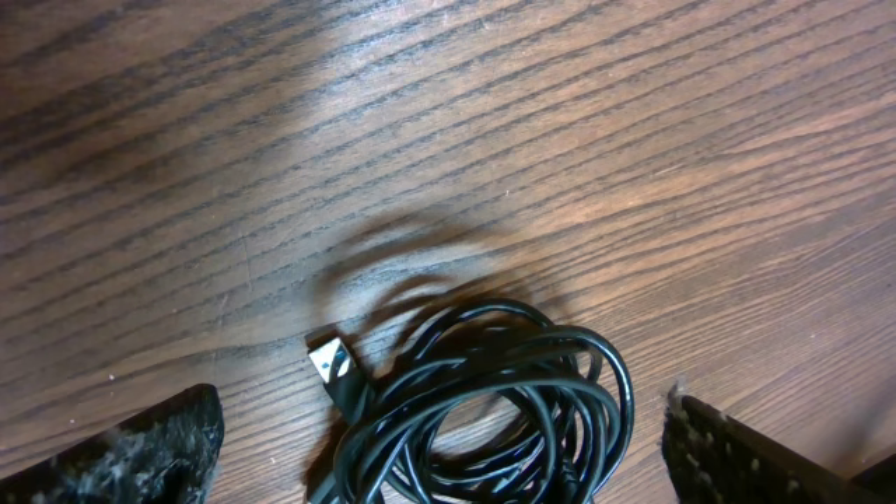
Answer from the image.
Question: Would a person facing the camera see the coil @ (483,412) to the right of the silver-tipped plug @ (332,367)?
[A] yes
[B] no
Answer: B

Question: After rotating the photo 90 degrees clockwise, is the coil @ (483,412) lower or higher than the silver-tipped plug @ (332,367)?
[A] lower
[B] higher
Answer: A

